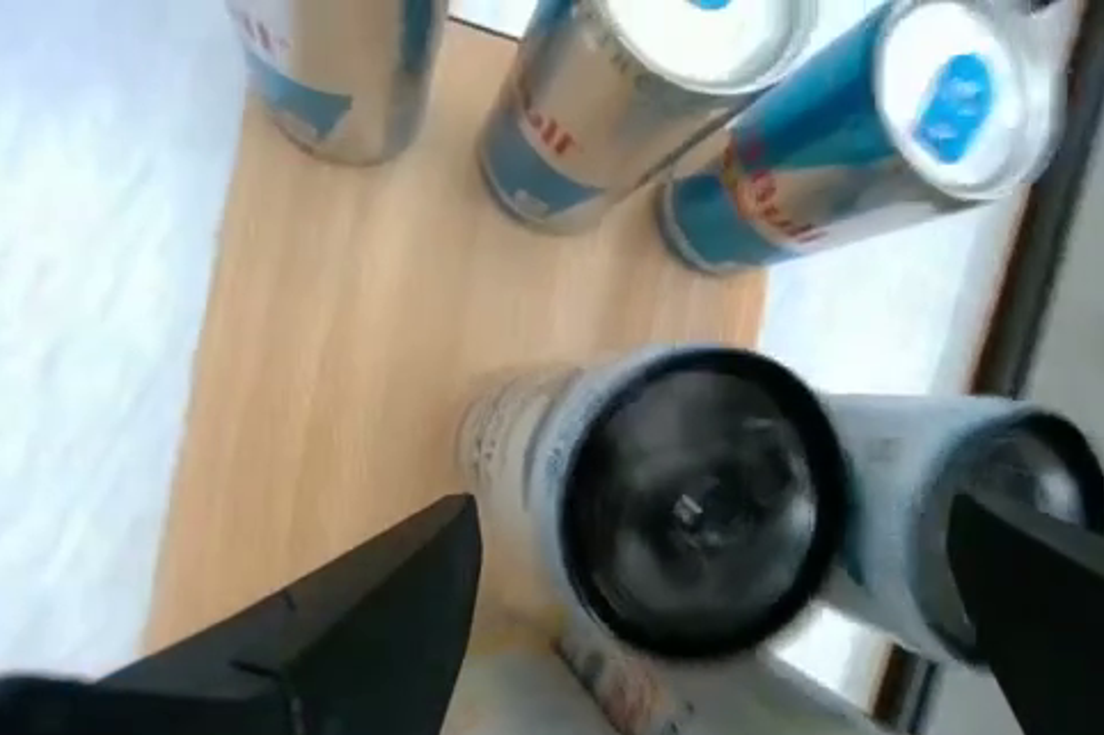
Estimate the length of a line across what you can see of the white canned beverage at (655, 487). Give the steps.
Actual size ≈ 5.2 cm
Opposite edges: (630, 355), (689, 658)
Size in pixels = √((689 − 630)² + (658 − 355)²) = 309 px
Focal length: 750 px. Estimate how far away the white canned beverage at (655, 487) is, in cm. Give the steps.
Distance from the camera = focal length × actual size ÷ size in pixels = 750 × 5.2 ÷ 309 = 12.6 cm
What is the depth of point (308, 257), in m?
0.244
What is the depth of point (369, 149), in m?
0.234
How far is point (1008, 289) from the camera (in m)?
0.408
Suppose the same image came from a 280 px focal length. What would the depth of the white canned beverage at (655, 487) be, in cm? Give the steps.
Distance from the camera = focal length × actual size ÷ size in pixels = 280 × 5.2 ÷ 309 = 4.7 cm
